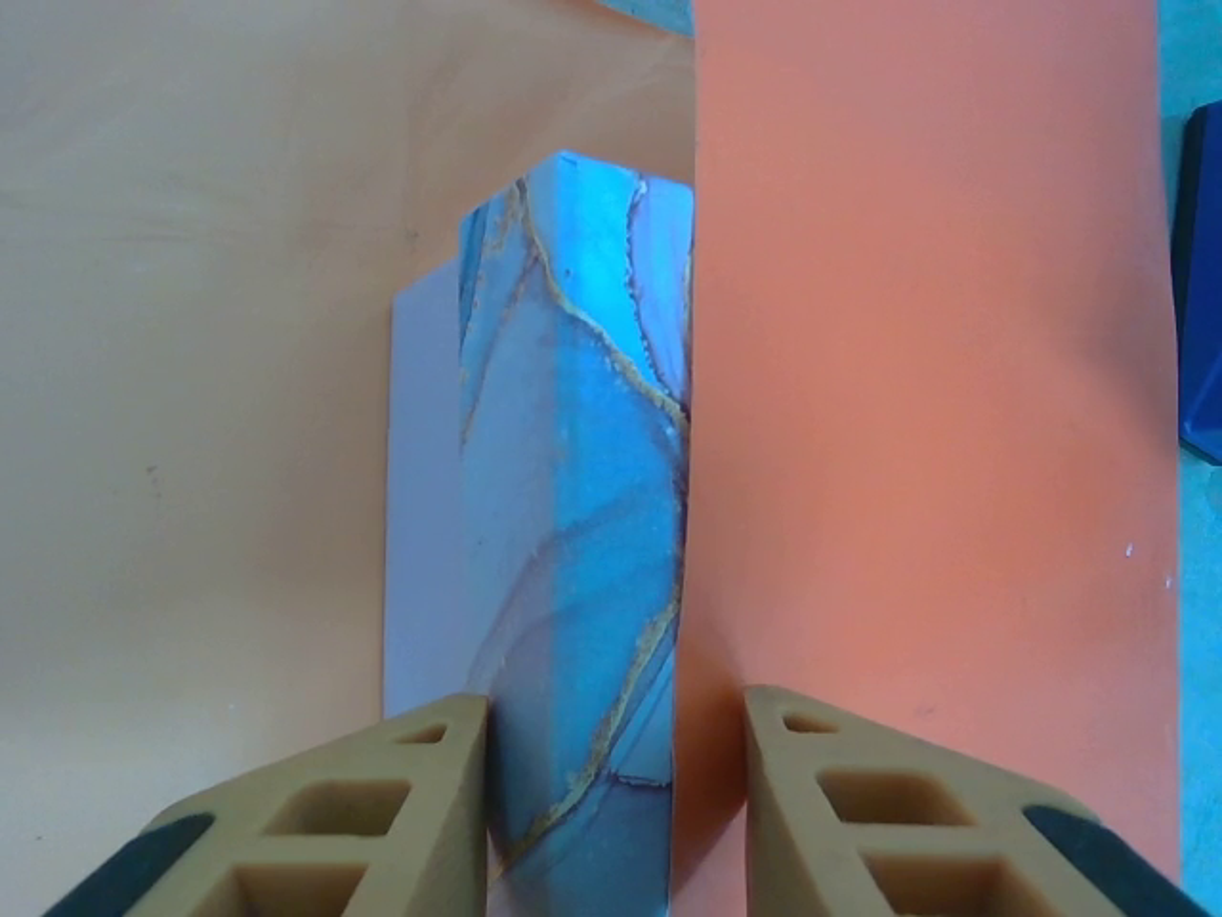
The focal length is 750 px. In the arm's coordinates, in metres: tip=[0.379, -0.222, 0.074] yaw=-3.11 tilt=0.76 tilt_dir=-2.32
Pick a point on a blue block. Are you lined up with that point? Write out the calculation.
Blue block: at (1207, 300)
Spot straight below the gripper: (609, 725)
Offset right in the image ≈ 0.322 m
Offset up in the image ≈ 0.112 m
Image right, in the arm's axes = (cos(yaw), sin(yaw)) = (cos(-3.11), sin(-3.11)) = (-1.000, -0.032)
Image up, in the arm's axes = (-sin(yaw), cos(yaw)) = (0.032, -1.000)
Move = offset right × image right + offset up × image up = 0.322 × (-1.000, -0.032) + 0.112 × (0.032, -1.000) = (-0.318, -0.122) m
New position = tip + move = (0.379, -0.222) + (-0.318, -0.122) = (0.061, -0.344) m
Distance to move = √((-0.318)² + (-0.122)²) = 0.341 m
Lined up (within 0.02 m)? 0.341 ≥ 0.02, so no
